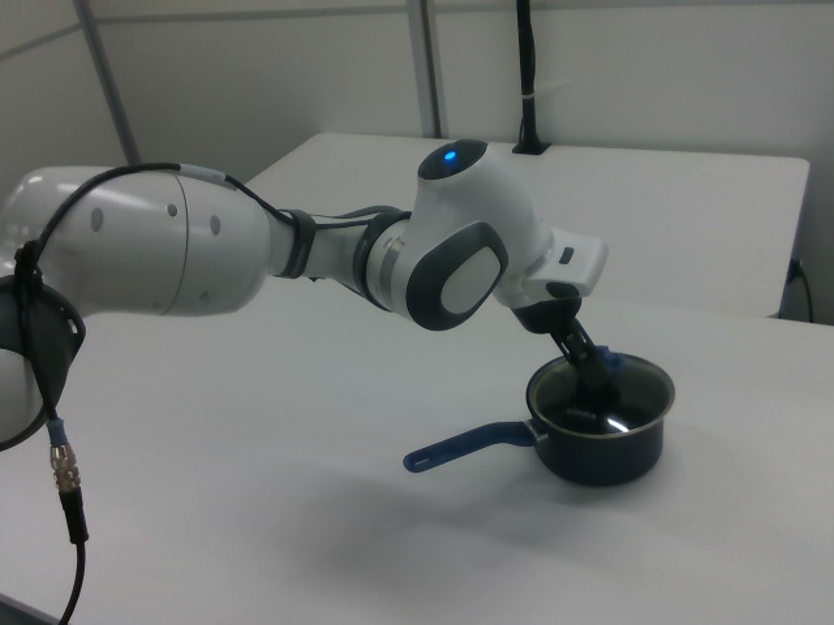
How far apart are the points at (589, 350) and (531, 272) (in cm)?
11.8
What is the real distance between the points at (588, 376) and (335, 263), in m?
0.30
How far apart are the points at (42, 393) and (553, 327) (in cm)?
51.2
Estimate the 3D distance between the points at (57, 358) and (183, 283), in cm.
10.3
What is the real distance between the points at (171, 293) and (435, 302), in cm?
24.0
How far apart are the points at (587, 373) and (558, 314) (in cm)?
7.4
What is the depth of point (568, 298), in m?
0.83
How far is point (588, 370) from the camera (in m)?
0.85
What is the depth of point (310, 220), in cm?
76.1
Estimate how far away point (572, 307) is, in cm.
83.7
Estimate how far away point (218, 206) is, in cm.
58.9
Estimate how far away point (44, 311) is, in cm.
51.0
